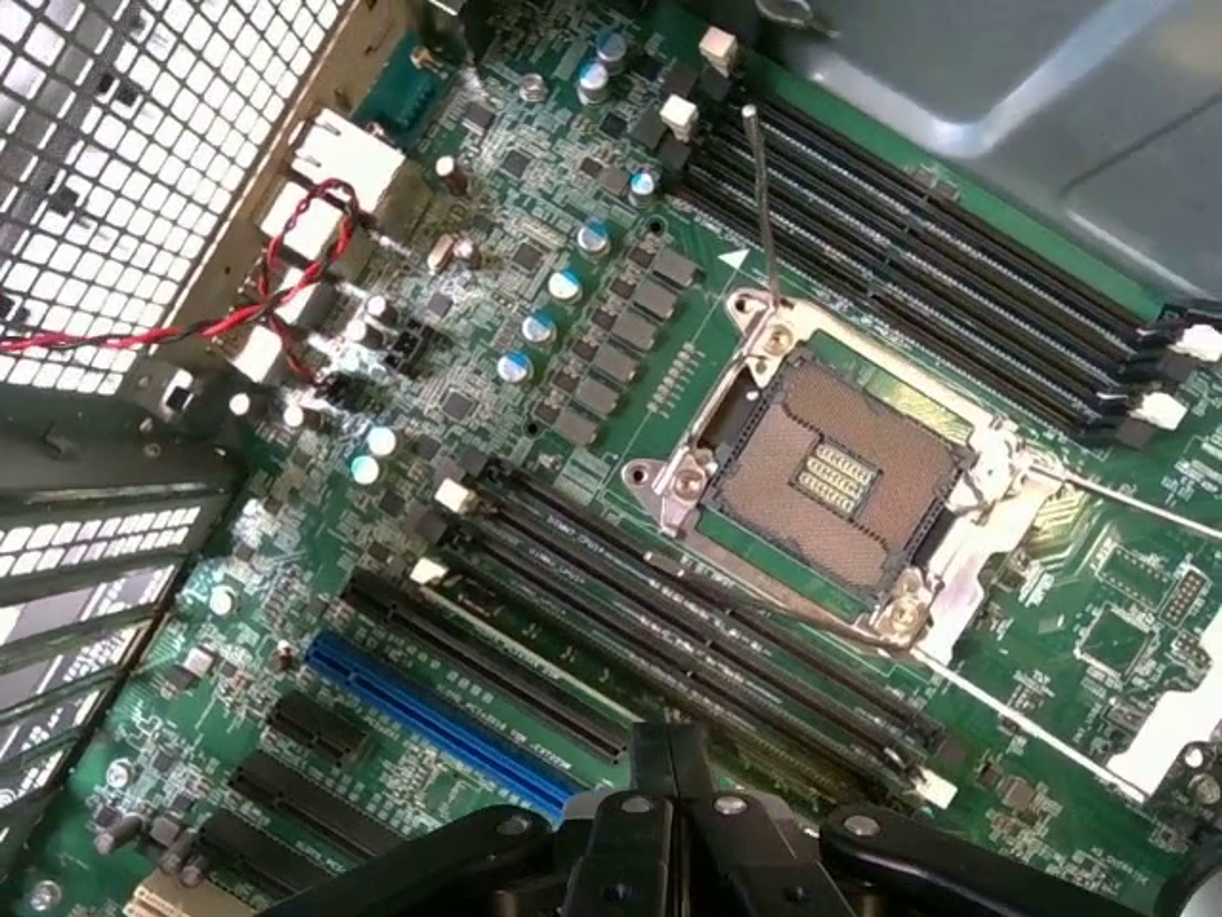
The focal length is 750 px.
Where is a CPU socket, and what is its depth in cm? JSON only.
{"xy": [825, 461], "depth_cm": 21.2}
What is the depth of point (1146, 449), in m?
0.209
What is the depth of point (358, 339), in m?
0.202
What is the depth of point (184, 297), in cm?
17.8
